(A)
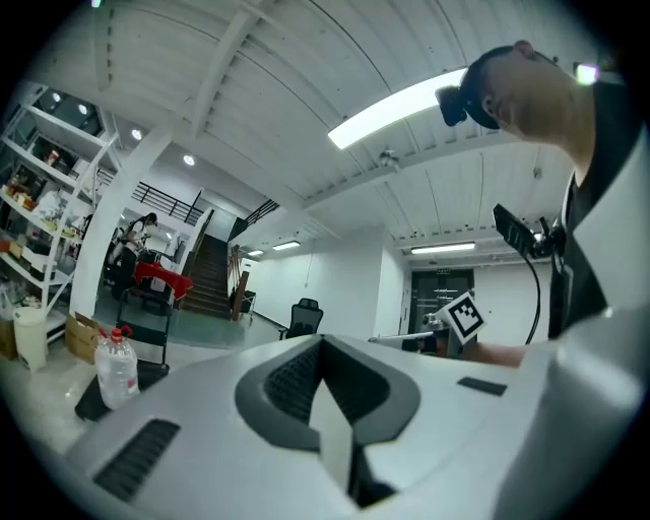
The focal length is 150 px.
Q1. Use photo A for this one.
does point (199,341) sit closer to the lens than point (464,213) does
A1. yep

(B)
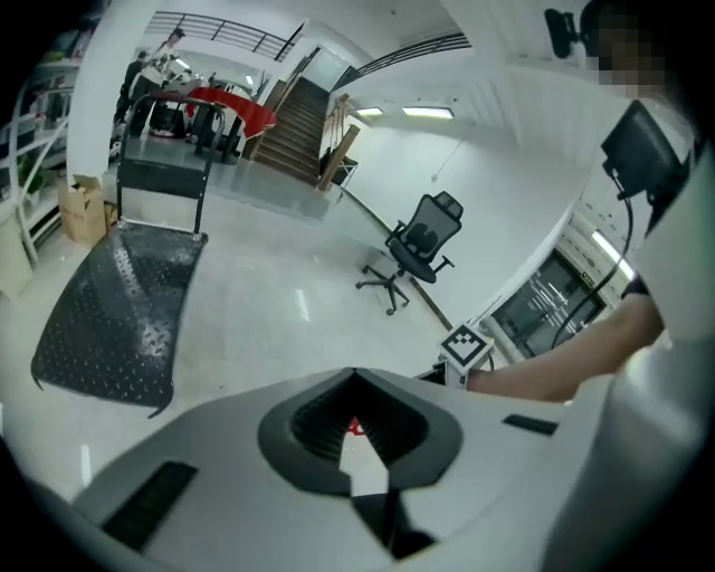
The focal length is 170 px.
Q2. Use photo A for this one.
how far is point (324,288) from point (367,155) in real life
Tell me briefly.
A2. The estimated distance from point (324,288) to point (367,155) is 263 centimeters.

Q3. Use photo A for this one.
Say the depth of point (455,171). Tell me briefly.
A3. Looking through the camera, point (455,171) is about 140 centimeters away.

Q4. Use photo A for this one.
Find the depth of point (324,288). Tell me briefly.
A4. The distance from the camera to point (324,288) is 335 centimeters.

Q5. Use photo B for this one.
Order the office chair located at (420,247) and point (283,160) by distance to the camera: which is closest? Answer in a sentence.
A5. Of the office chair located at (420,247) and point (283,160), nearest the camera position is the office chair located at (420,247).

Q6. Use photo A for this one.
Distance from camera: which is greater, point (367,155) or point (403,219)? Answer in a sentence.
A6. Checking point (367,155) against point (403,219), the farther from the camera turns out to be point (403,219).

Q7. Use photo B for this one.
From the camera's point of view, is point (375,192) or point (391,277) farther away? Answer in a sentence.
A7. Of point (391,277) and point (375,192), the camera is farther from point (375,192).

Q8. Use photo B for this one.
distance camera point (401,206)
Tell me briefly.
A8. Point (401,206) has a depth from the camera of 290 centimeters.

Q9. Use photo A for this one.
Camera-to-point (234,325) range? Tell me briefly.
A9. Point (234,325) lies at roughly 292 centimeters from the camera.

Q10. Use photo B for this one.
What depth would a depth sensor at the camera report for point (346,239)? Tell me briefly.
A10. The camera sees point (346,239) at a depth of 163 centimeters.

